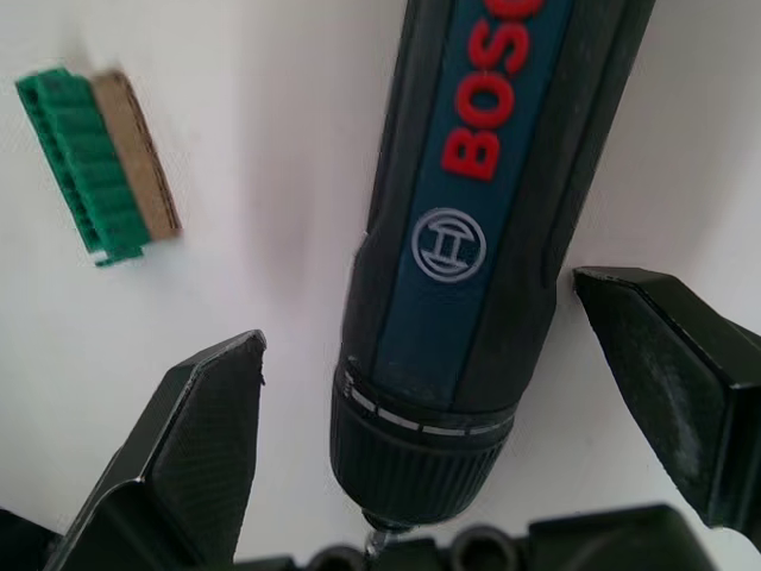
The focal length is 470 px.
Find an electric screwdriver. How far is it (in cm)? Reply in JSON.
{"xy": [508, 86], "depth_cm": 7.0}
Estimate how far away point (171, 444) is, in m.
0.066
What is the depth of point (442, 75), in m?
0.070
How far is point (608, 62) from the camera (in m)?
0.070
